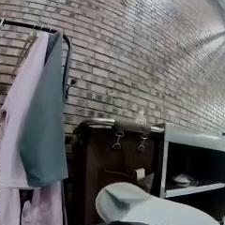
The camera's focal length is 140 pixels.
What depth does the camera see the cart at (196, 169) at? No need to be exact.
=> Around 41 inches.
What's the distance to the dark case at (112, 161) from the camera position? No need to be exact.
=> Its depth is about 19 inches.
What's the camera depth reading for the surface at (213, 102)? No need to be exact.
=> Somewhere near 68 inches.
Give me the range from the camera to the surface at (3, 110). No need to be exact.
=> It's 24 inches away.
